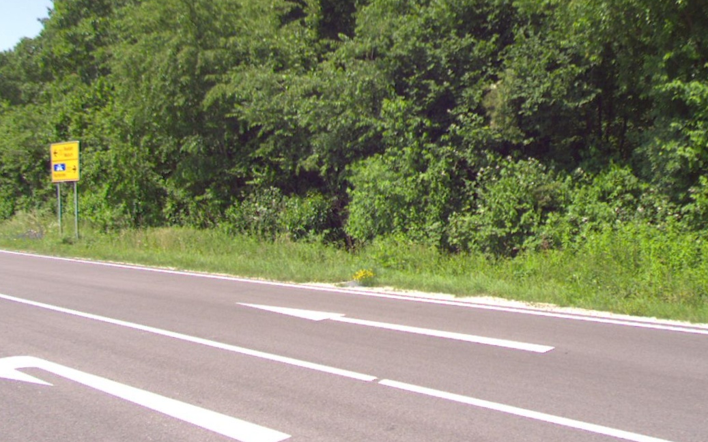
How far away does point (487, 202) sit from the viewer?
15842mm

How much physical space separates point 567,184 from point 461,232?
273 centimetres

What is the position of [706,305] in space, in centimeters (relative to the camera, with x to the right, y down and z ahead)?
(473, 110, 901)

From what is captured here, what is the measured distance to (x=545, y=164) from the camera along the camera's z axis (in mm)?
15242

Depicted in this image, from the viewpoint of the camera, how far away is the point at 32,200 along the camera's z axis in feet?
114

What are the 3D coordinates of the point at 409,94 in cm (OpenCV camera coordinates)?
(152, -336, 1839)

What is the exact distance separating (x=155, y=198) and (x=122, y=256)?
7048 millimetres

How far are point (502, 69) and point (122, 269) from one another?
10.1 m

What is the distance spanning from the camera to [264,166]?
23.1 meters

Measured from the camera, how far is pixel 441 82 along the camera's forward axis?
16.8m

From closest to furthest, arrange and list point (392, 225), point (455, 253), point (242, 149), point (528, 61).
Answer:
point (455, 253) → point (528, 61) → point (392, 225) → point (242, 149)

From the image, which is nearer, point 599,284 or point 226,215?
point 599,284

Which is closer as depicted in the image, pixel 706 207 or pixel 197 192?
pixel 706 207

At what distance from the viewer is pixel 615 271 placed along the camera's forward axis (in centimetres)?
1124

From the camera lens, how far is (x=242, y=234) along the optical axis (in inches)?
866

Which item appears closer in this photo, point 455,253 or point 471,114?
point 455,253

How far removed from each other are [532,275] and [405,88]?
7.96 meters

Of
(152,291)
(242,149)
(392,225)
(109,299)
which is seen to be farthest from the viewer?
(242,149)

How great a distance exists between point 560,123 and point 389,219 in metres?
4.77

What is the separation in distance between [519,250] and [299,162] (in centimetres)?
787

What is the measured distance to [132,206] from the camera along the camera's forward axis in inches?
960

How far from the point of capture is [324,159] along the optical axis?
68.5 feet

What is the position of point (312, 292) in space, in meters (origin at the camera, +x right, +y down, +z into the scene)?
(-0.67, 1.12, 11.10)
